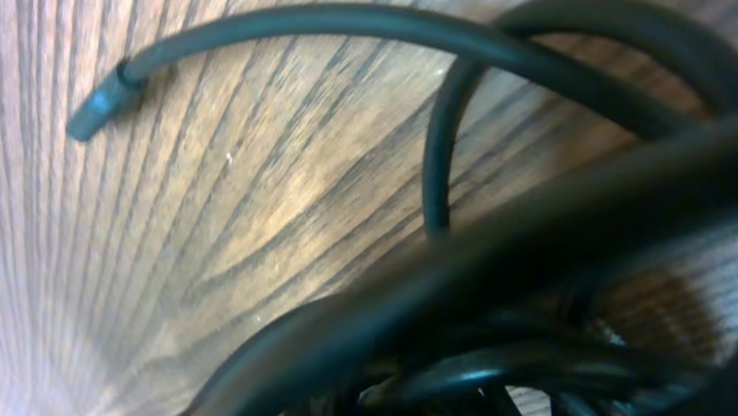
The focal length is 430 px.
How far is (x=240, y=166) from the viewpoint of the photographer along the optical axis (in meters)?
0.100

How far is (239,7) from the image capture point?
0.082 m

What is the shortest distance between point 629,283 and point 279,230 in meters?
0.072

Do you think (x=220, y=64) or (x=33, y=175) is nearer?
(x=220, y=64)

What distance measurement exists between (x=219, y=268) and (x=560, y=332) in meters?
0.089

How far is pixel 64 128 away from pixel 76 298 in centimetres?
8.6

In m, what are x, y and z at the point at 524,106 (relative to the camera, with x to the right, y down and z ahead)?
(0.023, -0.015, 0.065)

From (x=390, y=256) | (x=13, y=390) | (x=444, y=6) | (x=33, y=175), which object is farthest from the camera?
(x=13, y=390)

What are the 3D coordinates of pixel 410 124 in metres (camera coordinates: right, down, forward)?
(0.007, -0.014, 0.075)

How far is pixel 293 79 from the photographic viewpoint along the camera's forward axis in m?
0.083

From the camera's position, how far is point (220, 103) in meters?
0.094

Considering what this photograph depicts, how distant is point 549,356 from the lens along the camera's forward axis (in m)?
0.069

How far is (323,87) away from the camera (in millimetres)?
80

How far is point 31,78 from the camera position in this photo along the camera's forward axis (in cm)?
12.7

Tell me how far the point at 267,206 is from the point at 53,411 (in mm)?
289

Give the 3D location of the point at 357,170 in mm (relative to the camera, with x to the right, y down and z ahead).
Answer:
(-2, -7, 84)

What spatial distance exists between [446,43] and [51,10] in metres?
0.107

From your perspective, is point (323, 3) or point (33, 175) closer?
point (323, 3)

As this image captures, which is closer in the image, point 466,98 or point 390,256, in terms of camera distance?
point 466,98

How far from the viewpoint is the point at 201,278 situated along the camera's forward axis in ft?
0.417

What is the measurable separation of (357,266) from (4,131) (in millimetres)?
141

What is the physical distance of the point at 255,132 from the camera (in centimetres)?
9.3

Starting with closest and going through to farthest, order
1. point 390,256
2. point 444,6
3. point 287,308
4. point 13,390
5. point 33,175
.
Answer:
point 444,6, point 390,256, point 287,308, point 33,175, point 13,390
